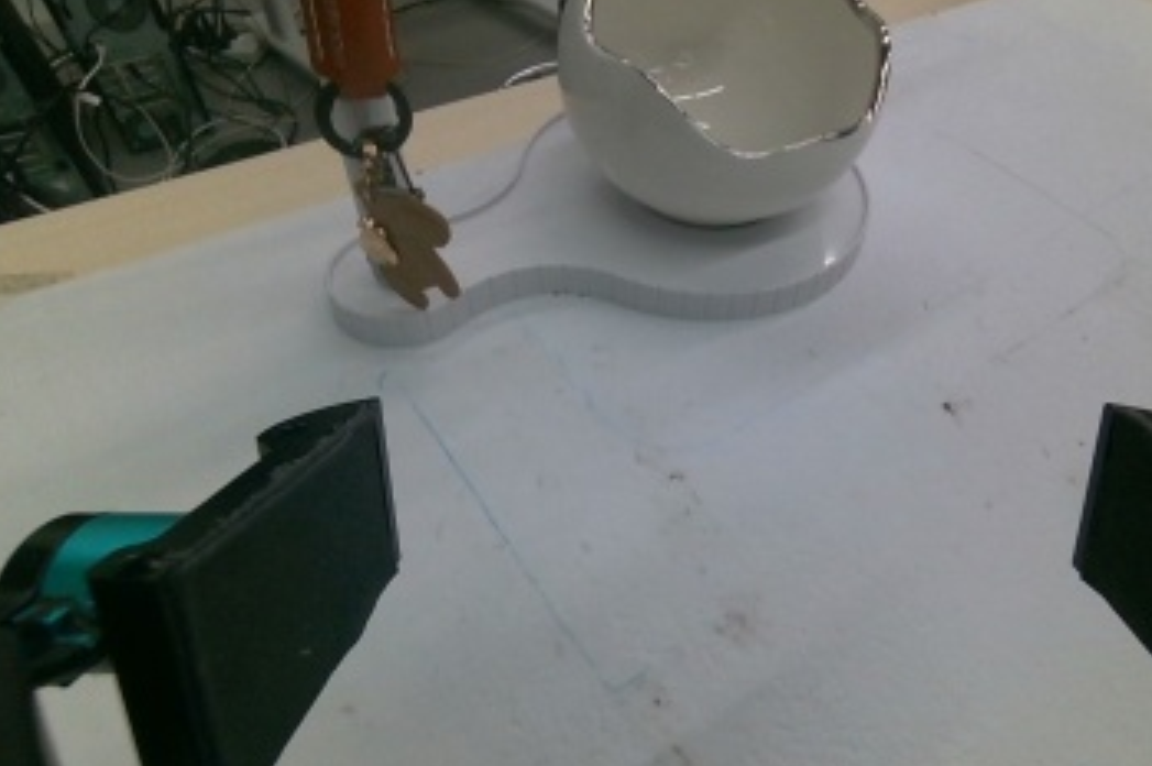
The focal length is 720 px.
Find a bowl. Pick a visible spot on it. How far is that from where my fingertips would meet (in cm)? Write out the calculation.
Where the fingertips would meet: pixel (725, 437), depth ≈ 11.4 cm
Bowl: pixel (724, 84), depth ≈ 34.3 cm
Ahead = object depth - fingertip depth = 34.3 - 11.4 = 22.9 cm
Right of the fingertips ≈ 1.9 cm
Down from the fingertips ≈ -15.4 cm
Straight-line distance = √(ahead² + right² + down²) = √(22.9² + 1.9² + (-15.4)²) = 27.7 cm
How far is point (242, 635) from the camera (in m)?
0.062
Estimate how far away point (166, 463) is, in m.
0.240
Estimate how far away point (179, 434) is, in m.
0.248
